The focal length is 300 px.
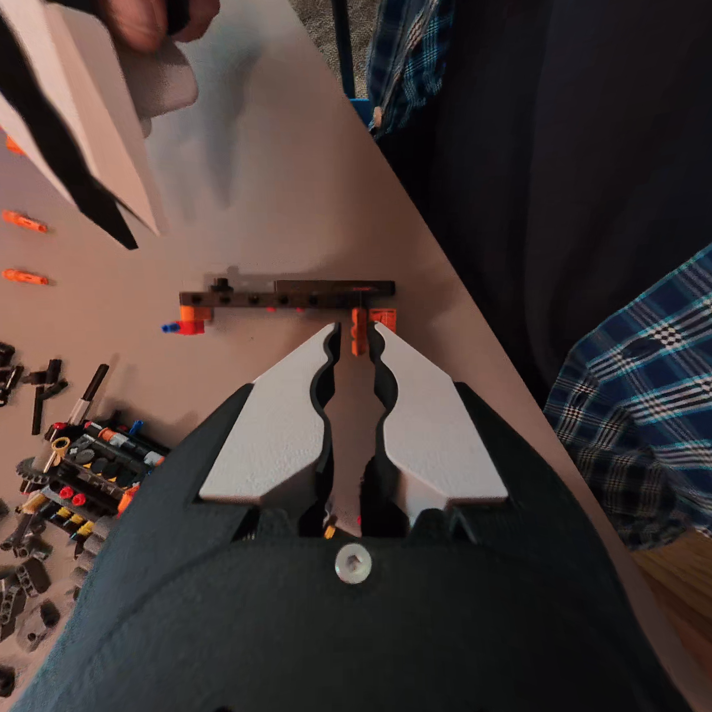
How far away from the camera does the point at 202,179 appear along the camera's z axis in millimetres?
189

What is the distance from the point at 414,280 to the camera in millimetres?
179

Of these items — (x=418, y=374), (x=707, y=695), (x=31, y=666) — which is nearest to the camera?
(x=418, y=374)

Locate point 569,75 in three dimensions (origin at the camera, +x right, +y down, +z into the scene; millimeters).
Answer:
(80, -105, 112)

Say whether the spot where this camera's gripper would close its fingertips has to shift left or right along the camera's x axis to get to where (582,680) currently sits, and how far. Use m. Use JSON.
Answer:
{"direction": "right", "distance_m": 0.029}

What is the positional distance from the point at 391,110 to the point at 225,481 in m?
0.215

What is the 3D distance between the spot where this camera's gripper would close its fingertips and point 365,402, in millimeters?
53

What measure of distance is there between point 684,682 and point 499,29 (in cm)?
34.6

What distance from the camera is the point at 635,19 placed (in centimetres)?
9.4

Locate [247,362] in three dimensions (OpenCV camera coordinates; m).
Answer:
(-0.068, 0.004, 0.187)

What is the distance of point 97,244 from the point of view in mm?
194

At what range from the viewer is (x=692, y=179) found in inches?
3.72

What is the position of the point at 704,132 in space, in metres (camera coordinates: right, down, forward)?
(0.105, -0.068, 0.090)

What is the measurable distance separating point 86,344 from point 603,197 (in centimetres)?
28.8

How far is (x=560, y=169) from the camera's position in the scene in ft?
0.402

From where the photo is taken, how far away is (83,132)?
0.101 m

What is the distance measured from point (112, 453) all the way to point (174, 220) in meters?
0.144

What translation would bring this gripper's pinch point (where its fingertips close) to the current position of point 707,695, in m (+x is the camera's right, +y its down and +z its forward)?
(0.194, 0.203, 0.014)

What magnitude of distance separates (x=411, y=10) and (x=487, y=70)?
59 mm

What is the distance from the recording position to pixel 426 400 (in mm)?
88

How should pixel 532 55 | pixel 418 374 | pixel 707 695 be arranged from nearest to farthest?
pixel 418 374, pixel 532 55, pixel 707 695

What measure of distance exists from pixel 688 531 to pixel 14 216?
542 mm

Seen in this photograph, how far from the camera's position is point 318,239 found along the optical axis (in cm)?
18.3

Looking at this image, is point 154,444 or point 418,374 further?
point 154,444

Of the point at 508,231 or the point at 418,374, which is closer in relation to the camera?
the point at 418,374

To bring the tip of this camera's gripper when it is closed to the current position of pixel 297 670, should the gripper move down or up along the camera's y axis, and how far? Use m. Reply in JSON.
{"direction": "down", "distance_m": 0.056}

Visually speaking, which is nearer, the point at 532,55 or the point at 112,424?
the point at 532,55
